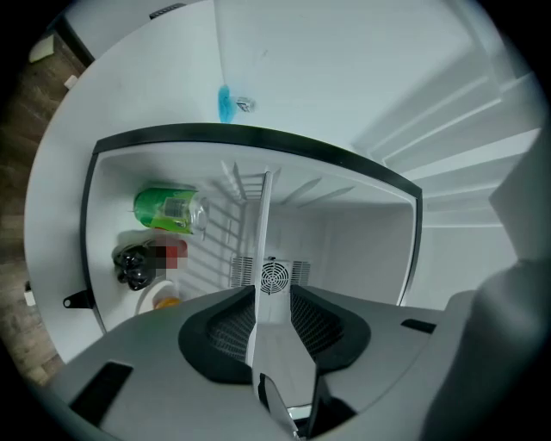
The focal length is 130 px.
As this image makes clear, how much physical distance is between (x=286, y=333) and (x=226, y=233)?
30.5 cm

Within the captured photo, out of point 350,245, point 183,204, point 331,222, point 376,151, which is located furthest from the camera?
point 376,151

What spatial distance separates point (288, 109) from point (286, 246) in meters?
0.628

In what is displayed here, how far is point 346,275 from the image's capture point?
0.801 feet

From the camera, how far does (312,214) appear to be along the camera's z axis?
32.5cm

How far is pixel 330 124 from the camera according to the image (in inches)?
21.78

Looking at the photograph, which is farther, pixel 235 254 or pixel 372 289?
pixel 235 254

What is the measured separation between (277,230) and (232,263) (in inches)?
5.29

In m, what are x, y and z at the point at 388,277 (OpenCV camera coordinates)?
(0.176, 0.086, 0.155)

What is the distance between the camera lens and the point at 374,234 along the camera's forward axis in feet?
0.638

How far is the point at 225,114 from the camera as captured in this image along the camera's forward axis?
443 millimetres

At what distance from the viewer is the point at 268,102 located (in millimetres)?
471

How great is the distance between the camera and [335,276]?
278mm

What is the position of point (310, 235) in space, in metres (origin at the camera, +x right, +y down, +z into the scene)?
(0.089, 0.034, 0.326)

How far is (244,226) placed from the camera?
29.4cm

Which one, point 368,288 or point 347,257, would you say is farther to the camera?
point 347,257

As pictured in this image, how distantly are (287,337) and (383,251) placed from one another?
1.010 feet

